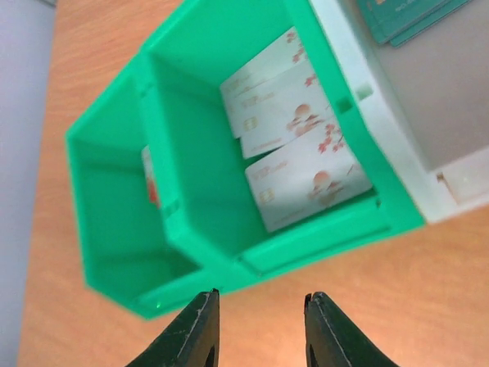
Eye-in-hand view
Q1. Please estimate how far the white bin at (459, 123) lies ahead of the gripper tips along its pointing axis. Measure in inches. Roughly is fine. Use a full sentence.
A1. The fingertips would draw level with the white bin at (459, 123) after a forward move of 4 inches.

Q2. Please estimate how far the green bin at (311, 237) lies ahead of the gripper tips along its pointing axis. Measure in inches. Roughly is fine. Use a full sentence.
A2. The fingertips would draw level with the green bin at (311, 237) after a forward move of 3 inches.

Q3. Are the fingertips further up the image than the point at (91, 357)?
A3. Yes.

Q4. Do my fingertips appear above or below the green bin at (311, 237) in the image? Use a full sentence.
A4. The fingertips appear below the green bin at (311, 237) in the image.

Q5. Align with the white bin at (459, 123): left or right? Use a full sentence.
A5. With respect to the fingers, the white bin at (459, 123) is located on the right.

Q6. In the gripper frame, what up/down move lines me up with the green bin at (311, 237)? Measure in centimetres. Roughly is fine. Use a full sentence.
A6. The TCP, moving up or down in the tool frame to center on the green bin at (311, 237), needs to go 3 centimetres down.

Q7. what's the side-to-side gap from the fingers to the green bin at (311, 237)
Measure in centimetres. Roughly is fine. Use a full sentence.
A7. The left/right gap between the gripper fingers and the green bin at (311, 237) measures 3 centimetres right.

